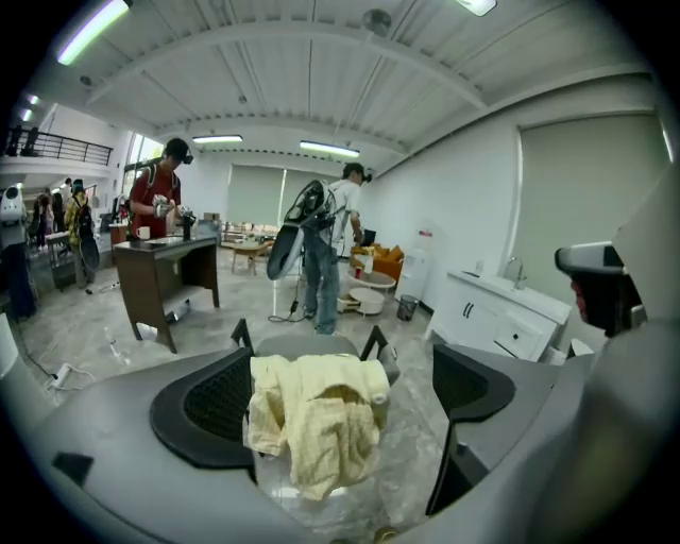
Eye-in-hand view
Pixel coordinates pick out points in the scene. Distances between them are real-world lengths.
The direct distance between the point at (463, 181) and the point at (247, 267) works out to 3.62 meters.
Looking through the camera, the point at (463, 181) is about 1.59 meters away.
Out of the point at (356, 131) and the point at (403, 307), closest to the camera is the point at (403, 307).
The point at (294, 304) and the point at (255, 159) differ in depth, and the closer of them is the point at (294, 304).
